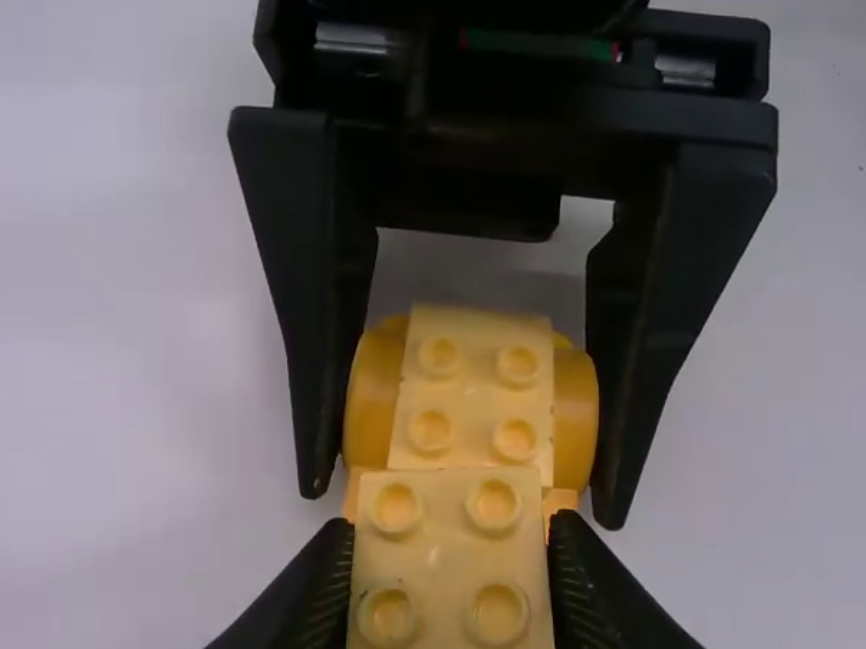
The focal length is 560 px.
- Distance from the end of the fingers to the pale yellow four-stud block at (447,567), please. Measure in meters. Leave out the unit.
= 0.005
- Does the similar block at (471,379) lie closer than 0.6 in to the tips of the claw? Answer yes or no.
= no
